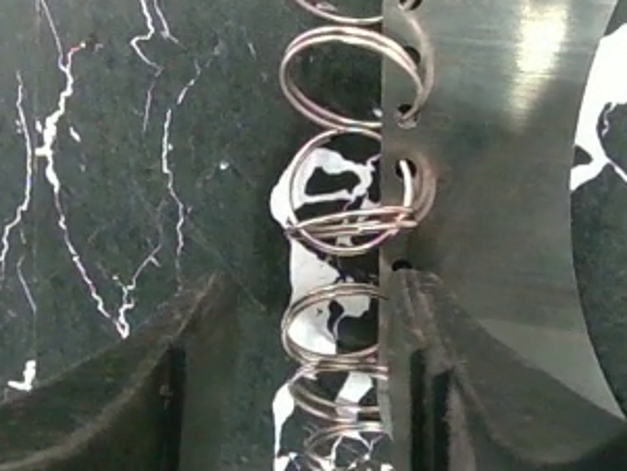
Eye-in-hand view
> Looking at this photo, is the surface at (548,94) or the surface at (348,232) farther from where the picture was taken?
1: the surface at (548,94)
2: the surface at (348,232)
2: the surface at (348,232)
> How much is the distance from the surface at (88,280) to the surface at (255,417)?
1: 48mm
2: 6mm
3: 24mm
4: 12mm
1: 48mm
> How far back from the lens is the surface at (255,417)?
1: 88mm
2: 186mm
2: 186mm
